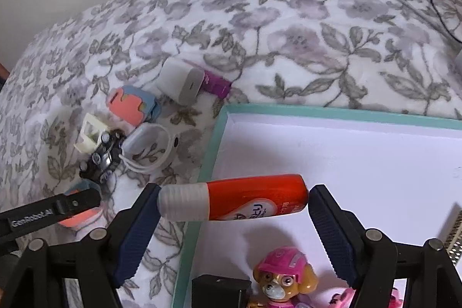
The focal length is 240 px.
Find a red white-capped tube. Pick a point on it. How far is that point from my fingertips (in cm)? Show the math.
Where the fingertips would meet: at (235, 187), depth ≈ 12.9 cm
Red white-capped tube: at (277, 194), depth ≈ 10.7 cm
Ahead = object depth - fingertip depth = 10.7 - 12.9 = -2.2 cm
Right of the fingertips ≈ 2.0 cm
Down from the fingertips ≈ -0.3 cm
Distance = √(ahead² + right² + down²) = √((-2.2)² + 2.0² + (-0.3)²) = 3.0 cm
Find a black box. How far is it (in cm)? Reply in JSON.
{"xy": [219, 300], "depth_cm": 13.6}
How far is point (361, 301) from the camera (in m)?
0.04
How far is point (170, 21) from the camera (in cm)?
34.9
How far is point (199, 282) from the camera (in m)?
0.14
